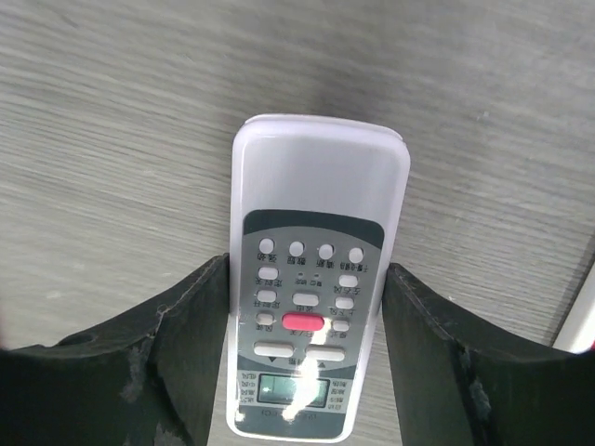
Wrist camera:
The depth of the white remote control at x=316, y=279 is 135 mm.
Going straight from the white remote control at x=316, y=279 to the point at x=100, y=88 covers 118 mm.
Comparing how far the point at x=244, y=158 and the point at x=9, y=333 are from the camera, the farther is the point at x=9, y=333.
The distance from the camera to the point at x=100, y=88 is 167 mm.
From the viewpoint of this photo, the point at x=289, y=68 is 157 mm away.
